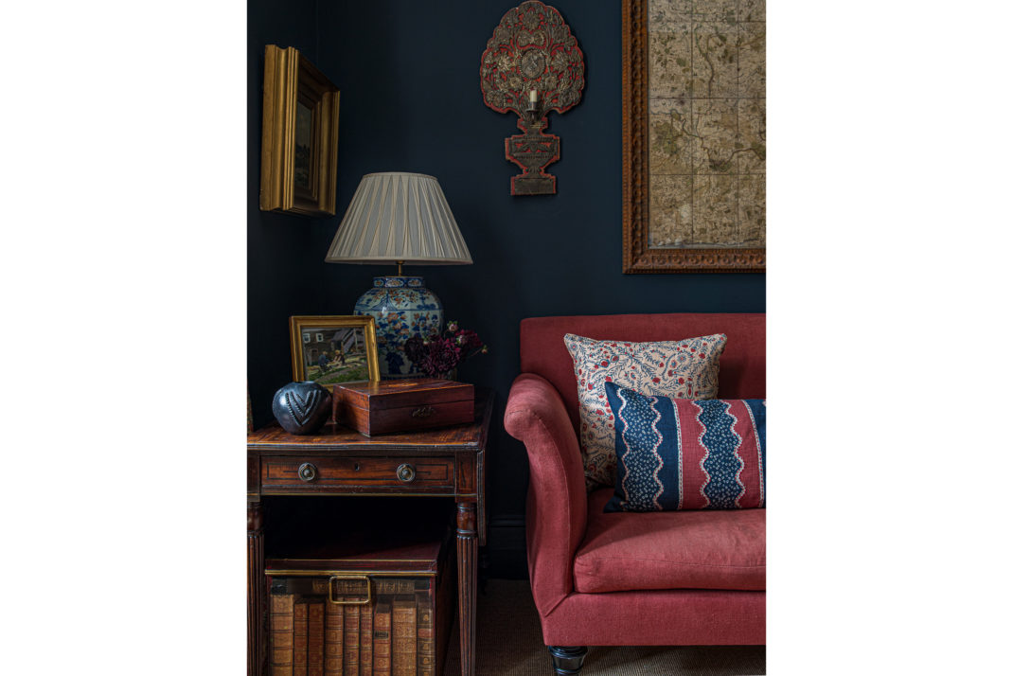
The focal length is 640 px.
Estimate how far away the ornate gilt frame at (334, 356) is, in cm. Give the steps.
Endpoints: (290, 353), (377, 353)
Physical span ≈ 23.9 cm
Apparent span = 377 − 290 = 87 px
Distance from the camera = focal length × physical span ÷ apparent span = 640 × 23.9 ÷ 87 = 175.8 cm
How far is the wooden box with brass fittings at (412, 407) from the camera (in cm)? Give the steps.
Endpoints: (333, 411), (475, 401)
Physical span ≈ 34.3 cm
Apparent span = √((475 − 333)² + (411 − 401)²) = 142 px
Distance from the camera = focal length × physical span ÷ apparent span = 640 × 34.3 ÷ 142 = 154.6 cm
